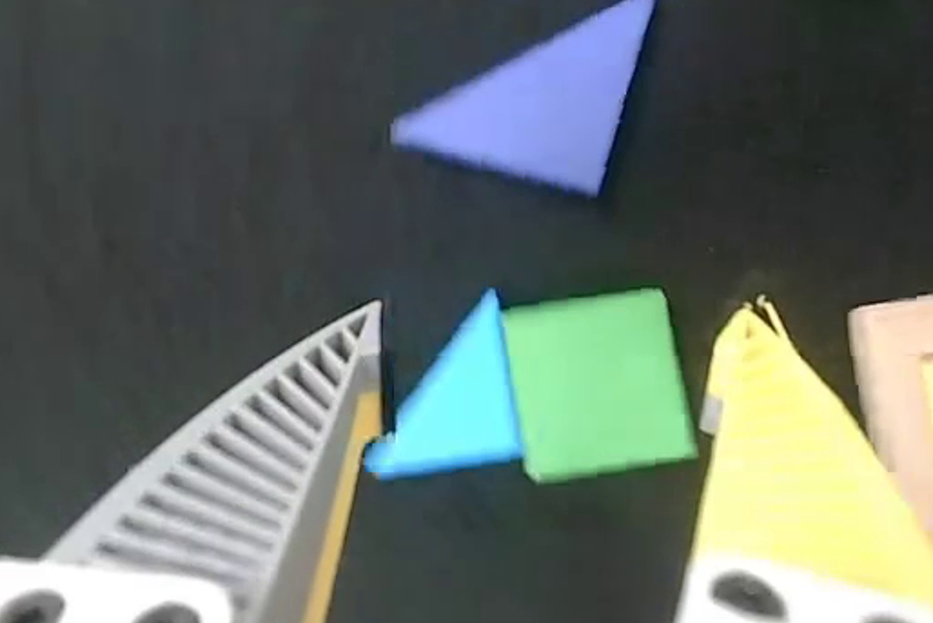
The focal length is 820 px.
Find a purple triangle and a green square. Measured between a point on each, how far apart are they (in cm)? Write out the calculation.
Purple triangle: at (538, 118), depth ≈ 17.4 cm
Green square: at (599, 393), depth ≈ 16.9 cm
Difference in the image plane ≈ 5.8 cm
Depth difference = 17.4 - 16.9 = 0.5 cm
Total distance = sqrt(difference in the image plane^2 + depth difference^2) = sqrt(5.8^2 + 0.5^2) = 5.8 cm
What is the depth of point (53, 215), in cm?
19.0
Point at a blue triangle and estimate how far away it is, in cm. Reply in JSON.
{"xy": [458, 420], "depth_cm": 17.2}
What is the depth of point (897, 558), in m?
0.081
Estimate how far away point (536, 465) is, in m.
0.170
